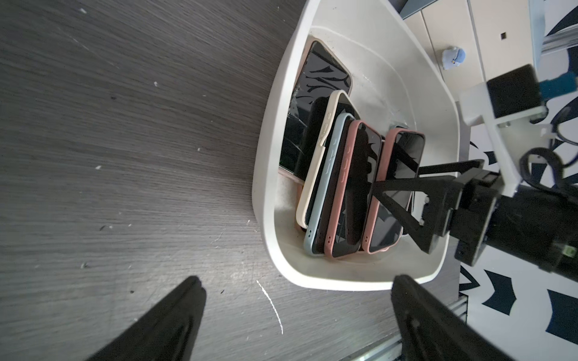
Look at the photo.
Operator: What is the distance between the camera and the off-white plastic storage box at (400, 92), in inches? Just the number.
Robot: 13.2
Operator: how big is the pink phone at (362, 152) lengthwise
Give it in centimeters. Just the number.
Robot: 14.1
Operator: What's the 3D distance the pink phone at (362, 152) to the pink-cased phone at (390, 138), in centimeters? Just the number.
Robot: 4.1
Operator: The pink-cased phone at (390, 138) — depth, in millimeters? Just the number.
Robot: 238
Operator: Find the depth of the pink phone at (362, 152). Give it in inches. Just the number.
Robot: 9.0
